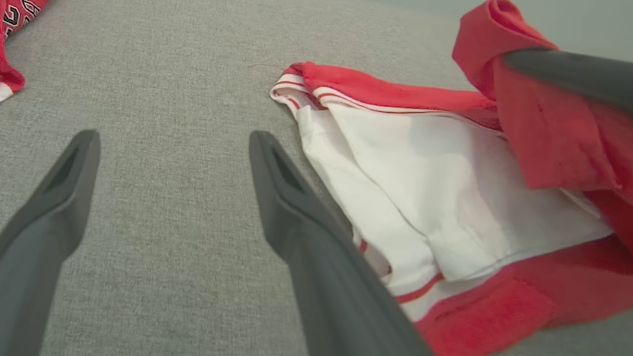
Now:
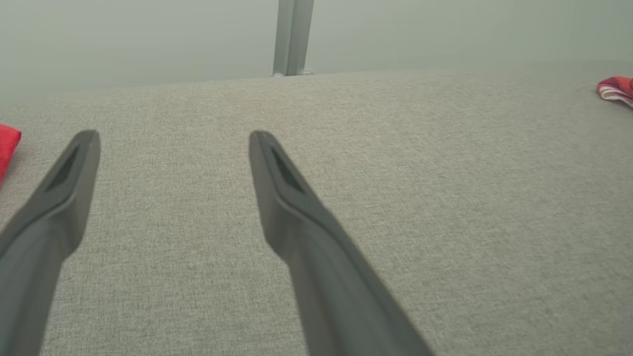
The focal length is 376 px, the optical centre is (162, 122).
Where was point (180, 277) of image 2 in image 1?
[213, 108]
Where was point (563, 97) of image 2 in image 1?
hidden
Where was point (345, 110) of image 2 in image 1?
[380, 25]
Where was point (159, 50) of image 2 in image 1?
out of view
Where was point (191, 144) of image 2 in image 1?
[231, 17]
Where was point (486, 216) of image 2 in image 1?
hidden
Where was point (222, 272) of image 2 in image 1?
[252, 112]
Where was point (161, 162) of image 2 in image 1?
[202, 24]
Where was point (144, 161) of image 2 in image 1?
[185, 20]
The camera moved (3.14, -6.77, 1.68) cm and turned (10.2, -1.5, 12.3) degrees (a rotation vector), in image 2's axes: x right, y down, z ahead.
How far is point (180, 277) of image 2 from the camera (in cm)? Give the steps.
In image 1: (213, 108)
Lens distortion: small
With the camera's turn undone = (213, 108) rotated by (-10.2, 1.5, -12.3) degrees = (226, 163)
Disparity in y = 163 - 277 = -114 px
Pixels from centre = 163 - 122 = 41 px
Depth = (focal length * move down - pixels from centre * move ahead) / disparity = (376 * (-6.77) - 41 * 1.68) / (-114) = (-2545.52 - 68.88) / (-114) = -2614.4 / (-114) = 22.9 cm
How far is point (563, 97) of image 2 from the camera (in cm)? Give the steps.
In image 1: hidden, so can't triangulate
Estimated depth ~ 38.8 cm
